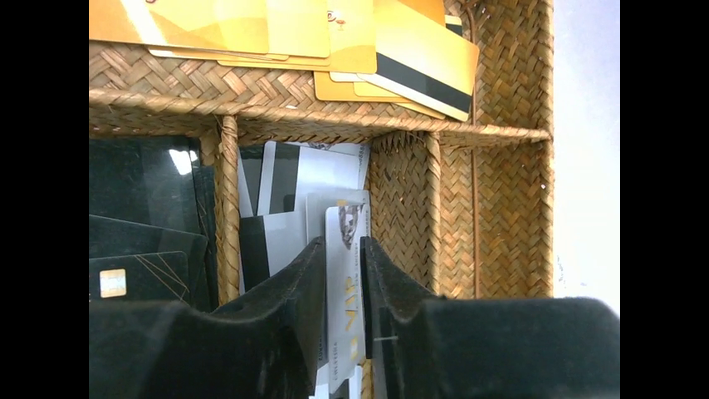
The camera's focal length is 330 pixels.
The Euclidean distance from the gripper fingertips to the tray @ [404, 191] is 4.0 cm.
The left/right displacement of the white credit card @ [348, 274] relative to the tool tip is 0.1 cm right.
